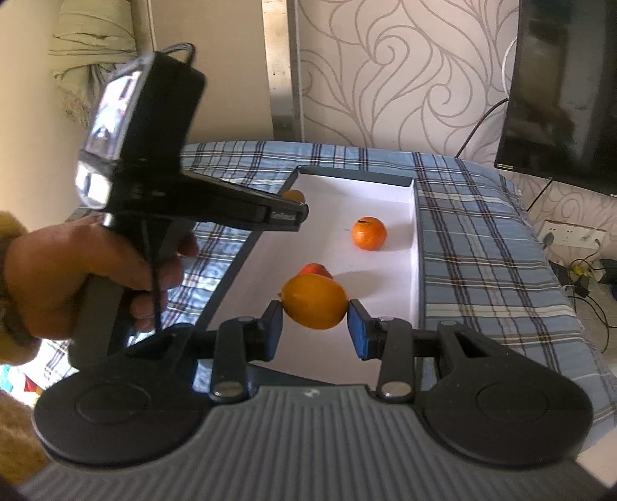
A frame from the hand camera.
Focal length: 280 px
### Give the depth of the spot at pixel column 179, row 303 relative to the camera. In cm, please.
The spot at pixel column 179, row 303 sits about 27.3cm away.

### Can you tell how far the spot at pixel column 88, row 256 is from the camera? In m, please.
Estimated at 0.110m.

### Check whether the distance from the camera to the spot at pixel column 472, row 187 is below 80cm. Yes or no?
yes

